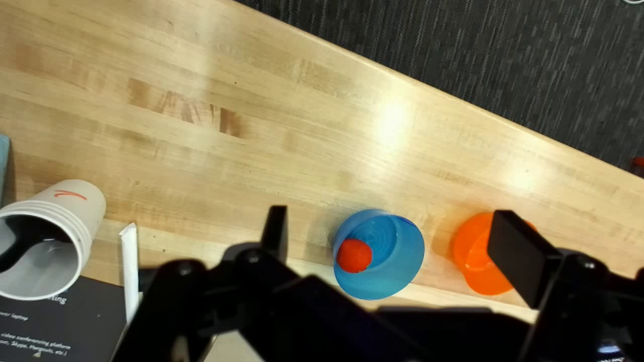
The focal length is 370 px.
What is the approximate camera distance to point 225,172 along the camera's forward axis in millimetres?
420

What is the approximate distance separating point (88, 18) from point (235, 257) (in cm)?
34.6

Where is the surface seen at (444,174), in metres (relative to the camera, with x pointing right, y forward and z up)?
(0.163, 0.496, 0.009)

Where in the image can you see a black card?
(61,322)

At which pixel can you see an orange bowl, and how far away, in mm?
(467, 252), 502 mm

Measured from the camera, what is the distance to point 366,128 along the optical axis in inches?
17.56

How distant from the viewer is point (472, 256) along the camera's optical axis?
542 mm

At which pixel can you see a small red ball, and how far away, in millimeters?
[355, 255], 449 millimeters

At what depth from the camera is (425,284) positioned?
54.3cm

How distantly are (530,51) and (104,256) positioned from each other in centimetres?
181.6

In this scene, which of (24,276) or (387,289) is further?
(387,289)

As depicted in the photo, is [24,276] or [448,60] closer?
[24,276]

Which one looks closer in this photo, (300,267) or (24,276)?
(24,276)

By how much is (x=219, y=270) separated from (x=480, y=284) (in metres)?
0.508

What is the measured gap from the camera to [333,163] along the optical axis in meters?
0.449

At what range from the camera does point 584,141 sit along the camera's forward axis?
6.153 ft

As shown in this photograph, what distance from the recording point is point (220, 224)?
1.440 feet

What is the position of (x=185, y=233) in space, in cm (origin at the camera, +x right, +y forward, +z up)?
(-16.0, 43.3, -6.1)

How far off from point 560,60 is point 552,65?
1.82 inches

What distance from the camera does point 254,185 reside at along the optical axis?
433mm

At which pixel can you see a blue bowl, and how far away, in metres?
[397, 271], 0.494 metres
